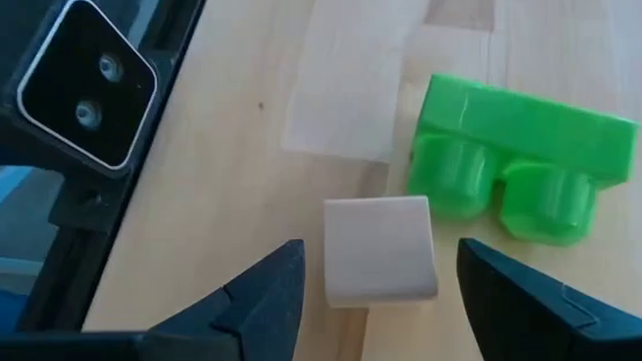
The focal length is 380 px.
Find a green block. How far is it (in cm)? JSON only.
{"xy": [496, 135], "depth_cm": 11.5}
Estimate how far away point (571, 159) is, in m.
0.112
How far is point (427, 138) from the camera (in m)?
0.120
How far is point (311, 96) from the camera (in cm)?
15.5
